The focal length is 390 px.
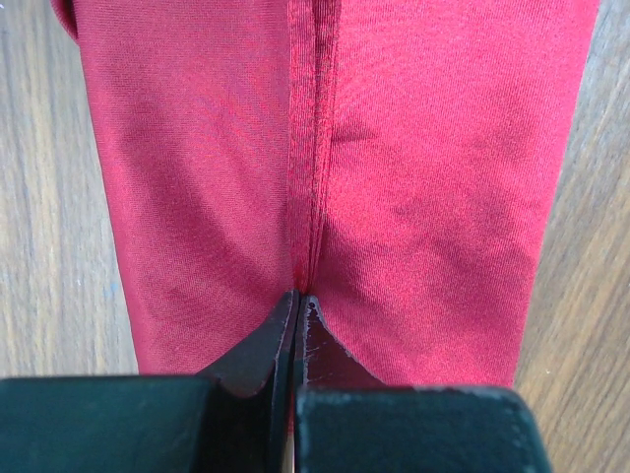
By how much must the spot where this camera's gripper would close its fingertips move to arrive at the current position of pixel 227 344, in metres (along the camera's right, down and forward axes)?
(-0.030, 0.018, 0.007)

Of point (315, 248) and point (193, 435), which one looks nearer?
point (193, 435)

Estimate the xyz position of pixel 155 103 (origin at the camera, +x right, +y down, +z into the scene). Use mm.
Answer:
(-56, -46, 128)

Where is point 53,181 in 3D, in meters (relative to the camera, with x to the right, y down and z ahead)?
(-0.101, -0.022, 0.144)

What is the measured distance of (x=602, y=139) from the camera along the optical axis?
129mm

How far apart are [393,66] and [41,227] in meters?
0.145

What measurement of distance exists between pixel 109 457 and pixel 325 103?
114 millimetres

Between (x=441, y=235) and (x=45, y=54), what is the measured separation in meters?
0.150

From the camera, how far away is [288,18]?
0.116 meters

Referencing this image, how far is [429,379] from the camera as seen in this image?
0.154 meters

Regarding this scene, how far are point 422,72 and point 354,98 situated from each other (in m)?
0.023

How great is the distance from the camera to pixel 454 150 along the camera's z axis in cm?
12.8

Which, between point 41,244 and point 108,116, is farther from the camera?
point 41,244

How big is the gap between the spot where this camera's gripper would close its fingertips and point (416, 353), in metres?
0.050

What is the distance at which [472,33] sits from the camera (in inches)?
4.55

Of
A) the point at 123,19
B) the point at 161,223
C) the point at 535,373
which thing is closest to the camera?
the point at 123,19

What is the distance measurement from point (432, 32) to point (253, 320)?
0.119m

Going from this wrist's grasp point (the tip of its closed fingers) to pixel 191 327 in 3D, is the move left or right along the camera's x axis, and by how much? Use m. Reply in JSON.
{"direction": "left", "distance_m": 0.044}

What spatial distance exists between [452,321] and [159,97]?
0.433 ft

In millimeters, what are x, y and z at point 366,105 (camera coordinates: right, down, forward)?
(15, -44, 125)

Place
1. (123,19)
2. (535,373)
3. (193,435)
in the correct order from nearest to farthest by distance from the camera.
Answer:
1. (193,435)
2. (123,19)
3. (535,373)

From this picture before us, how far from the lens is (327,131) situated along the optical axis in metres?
0.127

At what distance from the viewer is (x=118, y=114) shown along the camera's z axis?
0.129 m

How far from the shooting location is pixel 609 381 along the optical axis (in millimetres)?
161

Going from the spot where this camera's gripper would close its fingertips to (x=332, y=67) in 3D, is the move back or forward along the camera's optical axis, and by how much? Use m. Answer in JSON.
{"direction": "back", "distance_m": 0.027}

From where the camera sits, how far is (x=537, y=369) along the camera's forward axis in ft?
0.527

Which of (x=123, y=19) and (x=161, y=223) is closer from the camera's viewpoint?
(x=123, y=19)
